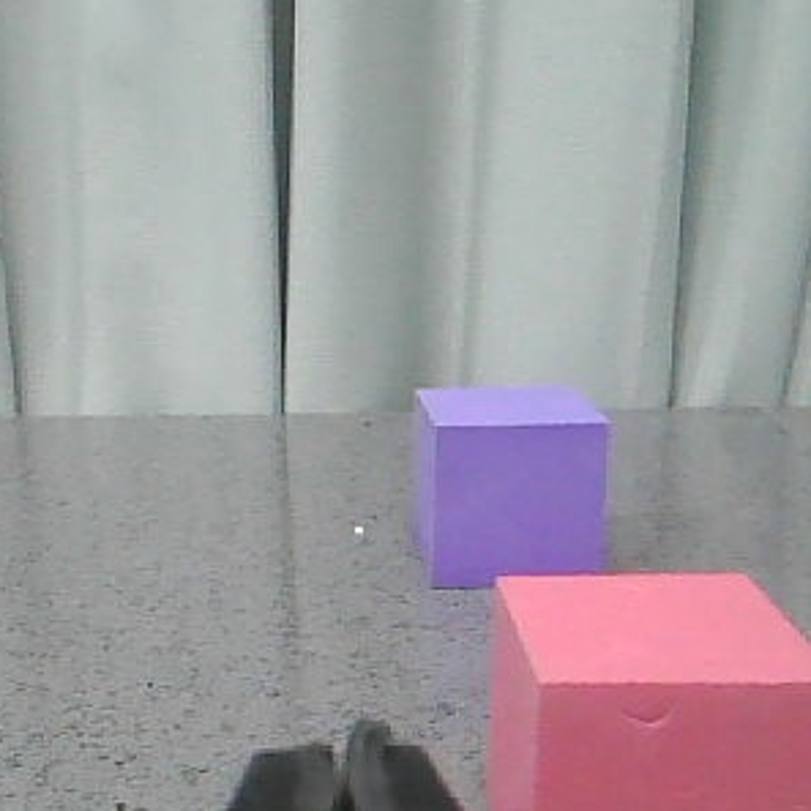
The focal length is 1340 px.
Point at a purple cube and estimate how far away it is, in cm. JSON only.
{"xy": [511, 457], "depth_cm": 45.8}
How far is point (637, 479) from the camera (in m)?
0.61
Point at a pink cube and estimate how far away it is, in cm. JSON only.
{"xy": [664, 708], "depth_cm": 26.0}
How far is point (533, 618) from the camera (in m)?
0.29
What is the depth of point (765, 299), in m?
0.72
